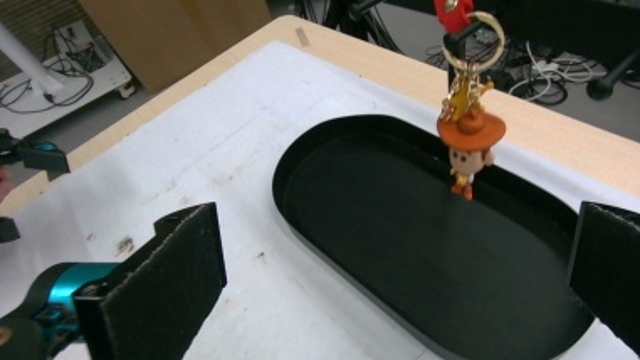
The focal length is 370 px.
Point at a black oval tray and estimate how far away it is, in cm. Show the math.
Pixel: (456, 261)
Endpoints: (283, 154), (587, 327)
Apparent size = sqrt((587 - 283)^2 + (327 - 154)^2) = 350 px
Actual size: about 29.5 cm
Depth = focal length * actual size / apparent size = 370 * 29.5 / 350 = 31.2 cm
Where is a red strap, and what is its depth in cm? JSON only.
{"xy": [454, 21], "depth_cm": 17.6}
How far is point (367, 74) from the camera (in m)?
0.50
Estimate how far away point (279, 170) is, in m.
0.36
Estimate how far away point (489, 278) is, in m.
0.29
